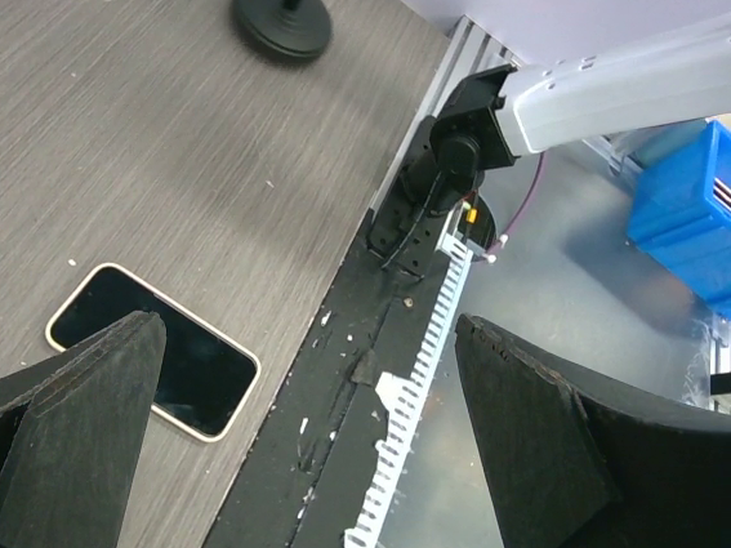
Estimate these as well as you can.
From the tips of the fingers, how far forward along the approach axis is the phone at pixel [208, 377] (inches)? -> 3.9
What left-right shift would put the TCP in line with the phone at pixel [208, 377] (inches)? -> 3.2 to the left
